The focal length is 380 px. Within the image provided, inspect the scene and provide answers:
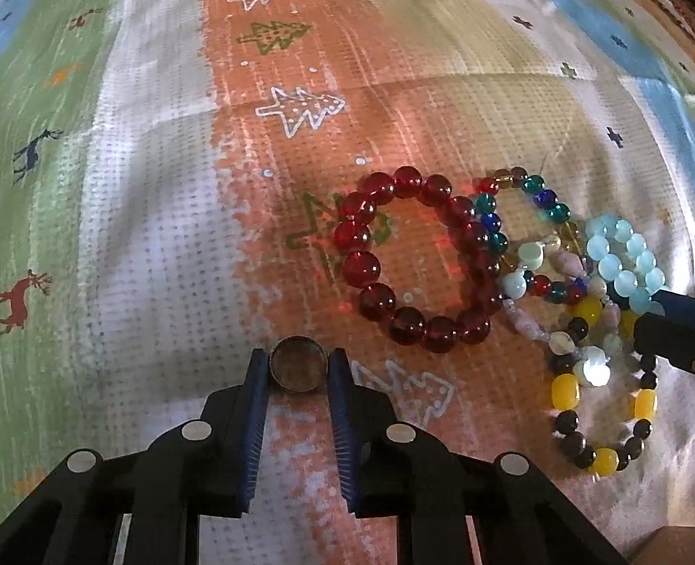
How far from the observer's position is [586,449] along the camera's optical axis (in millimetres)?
116

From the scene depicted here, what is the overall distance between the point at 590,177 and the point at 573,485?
0.150 m

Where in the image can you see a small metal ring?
(298, 364)

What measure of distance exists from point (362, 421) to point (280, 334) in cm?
5.1

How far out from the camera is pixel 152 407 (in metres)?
0.110

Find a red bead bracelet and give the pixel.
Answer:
(414, 259)

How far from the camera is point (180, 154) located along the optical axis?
14.7cm

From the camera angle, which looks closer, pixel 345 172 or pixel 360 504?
pixel 360 504

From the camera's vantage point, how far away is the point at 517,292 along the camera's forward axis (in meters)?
0.137

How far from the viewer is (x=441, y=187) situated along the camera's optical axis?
0.150 meters

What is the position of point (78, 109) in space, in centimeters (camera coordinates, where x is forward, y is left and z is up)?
(15.2, 14.5, 9.6)

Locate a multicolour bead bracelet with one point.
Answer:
(529,210)

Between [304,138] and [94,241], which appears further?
[304,138]

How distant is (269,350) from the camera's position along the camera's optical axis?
123mm

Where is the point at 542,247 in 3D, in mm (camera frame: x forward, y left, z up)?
(145, -83, 14)

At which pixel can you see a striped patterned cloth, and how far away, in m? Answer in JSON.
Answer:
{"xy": [169, 173], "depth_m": 0.142}

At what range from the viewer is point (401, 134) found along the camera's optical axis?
16.4 centimetres

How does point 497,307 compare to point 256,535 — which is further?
point 497,307

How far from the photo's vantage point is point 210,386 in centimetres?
11.6

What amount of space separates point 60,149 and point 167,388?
0.447ft

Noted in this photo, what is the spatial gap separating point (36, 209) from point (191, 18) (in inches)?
6.31
